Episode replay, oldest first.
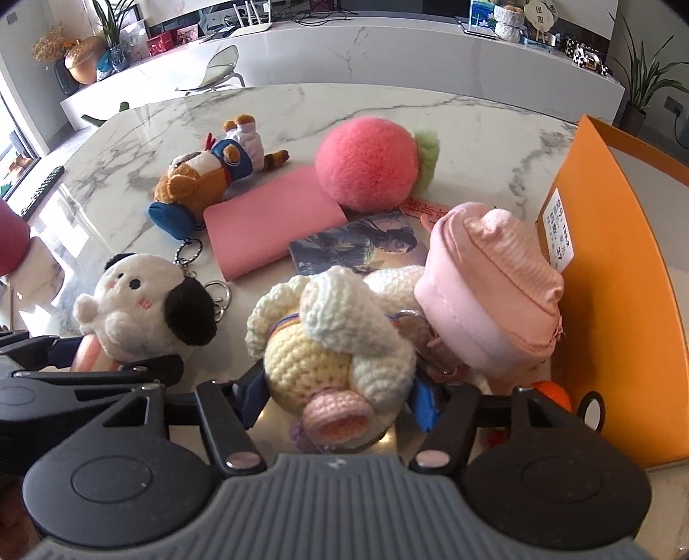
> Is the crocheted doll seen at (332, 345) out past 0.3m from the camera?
No.
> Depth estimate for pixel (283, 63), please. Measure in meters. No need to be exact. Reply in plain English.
Looking through the camera, pixel (283, 63) is about 1.22m away.
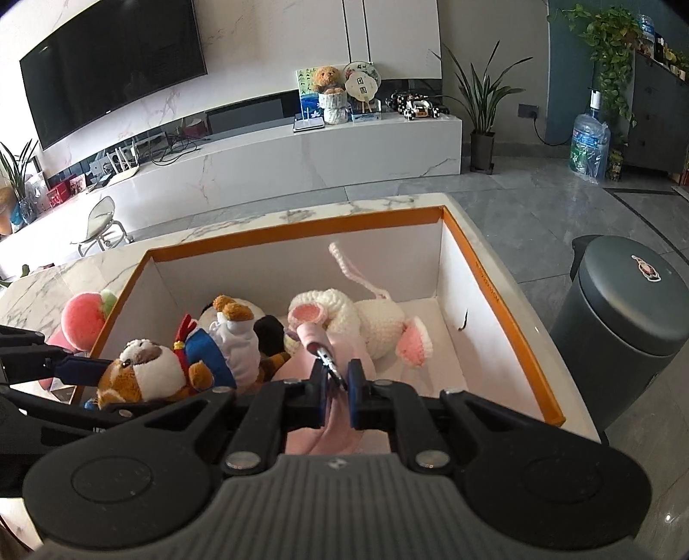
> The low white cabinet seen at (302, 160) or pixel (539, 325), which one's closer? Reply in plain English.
Between pixel (539, 325) and the low white cabinet seen at (302, 160), the one more in the foreground is pixel (539, 325).
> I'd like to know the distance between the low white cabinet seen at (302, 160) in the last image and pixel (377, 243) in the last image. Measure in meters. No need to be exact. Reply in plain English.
The distance separating the low white cabinet seen at (302, 160) in the last image and pixel (377, 243) in the last image is roughly 1.30m.
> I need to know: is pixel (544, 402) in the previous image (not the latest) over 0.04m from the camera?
Yes.
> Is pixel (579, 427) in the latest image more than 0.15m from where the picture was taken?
Yes.
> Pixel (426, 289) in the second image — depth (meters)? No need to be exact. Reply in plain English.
Pixel (426, 289) in the second image appears at a camera distance of 0.34m.
